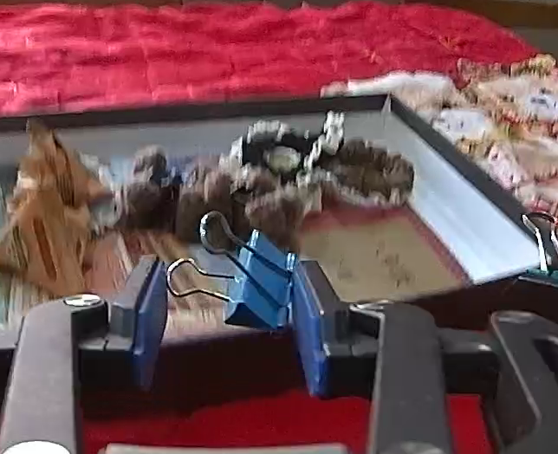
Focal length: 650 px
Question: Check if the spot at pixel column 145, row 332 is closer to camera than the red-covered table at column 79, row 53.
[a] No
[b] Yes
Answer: b

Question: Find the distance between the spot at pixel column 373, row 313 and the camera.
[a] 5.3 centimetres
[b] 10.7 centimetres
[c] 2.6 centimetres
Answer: b

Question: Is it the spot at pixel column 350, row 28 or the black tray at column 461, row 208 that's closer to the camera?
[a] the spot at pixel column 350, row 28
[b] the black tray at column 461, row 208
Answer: b

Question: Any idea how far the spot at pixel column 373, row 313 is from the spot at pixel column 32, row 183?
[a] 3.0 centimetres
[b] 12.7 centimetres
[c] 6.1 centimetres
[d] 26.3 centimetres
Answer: d

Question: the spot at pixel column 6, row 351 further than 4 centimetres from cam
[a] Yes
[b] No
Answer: a

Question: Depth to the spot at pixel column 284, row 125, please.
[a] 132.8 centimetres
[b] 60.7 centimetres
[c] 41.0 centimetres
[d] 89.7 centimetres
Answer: c

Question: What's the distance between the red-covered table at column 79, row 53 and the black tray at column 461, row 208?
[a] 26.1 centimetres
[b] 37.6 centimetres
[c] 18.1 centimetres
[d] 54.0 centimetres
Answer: b

